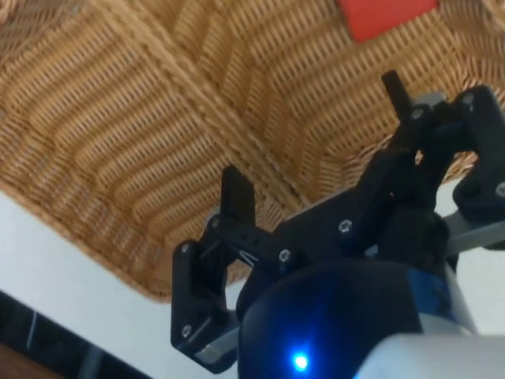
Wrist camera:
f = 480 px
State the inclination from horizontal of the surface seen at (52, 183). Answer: 66°.
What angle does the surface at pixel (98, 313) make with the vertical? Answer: 90°.
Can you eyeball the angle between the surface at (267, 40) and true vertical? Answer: 89°.
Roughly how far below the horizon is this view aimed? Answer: 49°.
